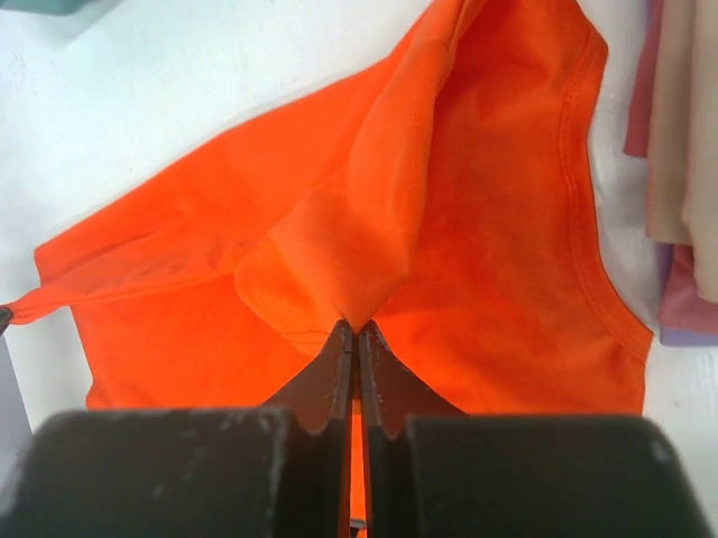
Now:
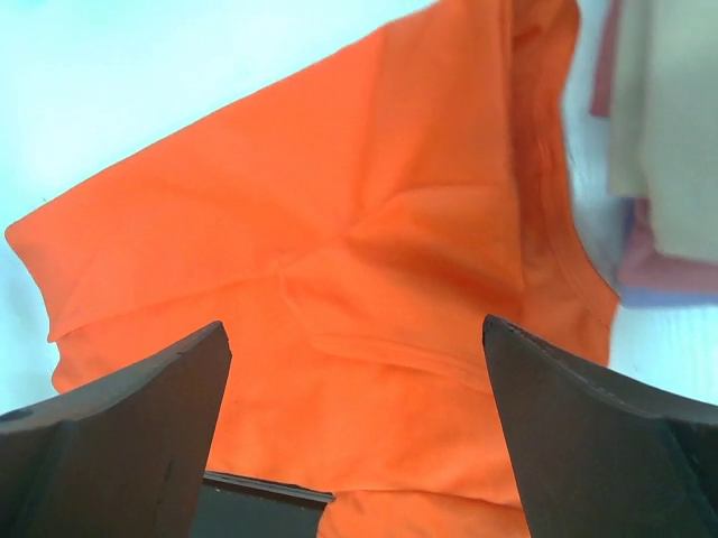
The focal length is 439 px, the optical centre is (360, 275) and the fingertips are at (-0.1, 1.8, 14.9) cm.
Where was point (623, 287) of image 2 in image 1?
[662, 327]
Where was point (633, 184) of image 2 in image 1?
[676, 233]
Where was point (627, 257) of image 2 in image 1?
[667, 299]
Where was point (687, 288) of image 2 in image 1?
out of view
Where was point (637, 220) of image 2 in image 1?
[678, 262]
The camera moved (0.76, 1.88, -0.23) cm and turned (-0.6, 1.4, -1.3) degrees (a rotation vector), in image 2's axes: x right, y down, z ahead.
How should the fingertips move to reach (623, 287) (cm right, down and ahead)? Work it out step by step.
In image 1: (662, 327)
Lens distortion: small
With the camera's turn undone = (662, 327) rotated by (0.6, -1.4, 1.3) degrees = (645, 328)
Disparity in y = 328 - 287 = 41 px
Pixels from centre = 328 - 275 = 53 px
Depth = (focal length · move down - pixels from centre · move ahead) / disparity = (439 · 1.88 - 53 · (-0.23)) / 41 = (825.32 - (-12.19)) / 41 = 837.51 / 41 = 20.4 cm
Right of the camera ≈ 12.4 cm
Down from the camera ≈ 0.6 cm
Offset = (right, down, depth) - fingertips = (12.4, 0.6, 20.4) - (-0.1, 1.8, 14.9) = (12.5, -1.2, 5.5) cm
Between the fingers? no
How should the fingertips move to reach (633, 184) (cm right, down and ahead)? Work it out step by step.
In image 1: (676, 233)
Lens distortion: small
With the camera's turn undone = (676, 233) rotated by (0.6, -1.4, 1.3) degrees = (661, 236)
Disparity in y = 236 - 184 = 52 px
Pixels from centre = 236 - 275 = -39 px
Depth = (focal length · move down - pixels from centre · move ahead) / disparity = (439 · 1.88 - (-39) · (-0.23)) / 52 = (825.32 - 8.97) / 52 = 816.35 / 52 = 15.7 cm
Right of the camera = (x - centre x) · depth / focal length = (633 - 360) · 15.7 / 439 = 9.8 cm
Down from the camera = (y - centre y) · depth / focal length = (184 - 275) · 15.7 / 439 = -3.3 cm
Offset = (right, down, depth) - fingertips = (9.8, -3.3, 15.7) - (-0.1, 1.8, 14.9) = (9.9, -5.1, 0.8) cm
Between the fingers? no
